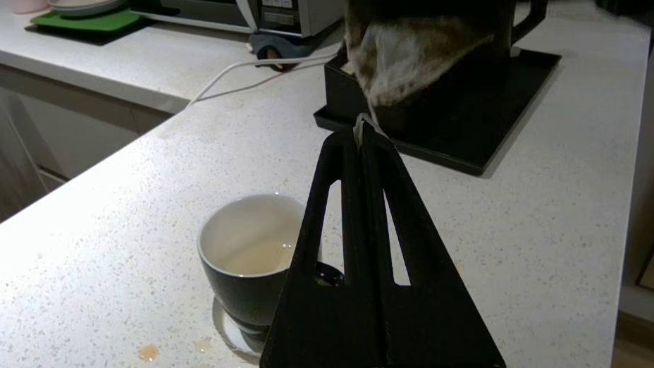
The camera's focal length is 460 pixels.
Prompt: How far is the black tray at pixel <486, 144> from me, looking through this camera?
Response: 568 millimeters

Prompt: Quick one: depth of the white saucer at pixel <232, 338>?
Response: 390 millimeters

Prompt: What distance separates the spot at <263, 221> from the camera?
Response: 403 millimeters

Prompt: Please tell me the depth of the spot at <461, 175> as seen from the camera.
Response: 540 millimeters

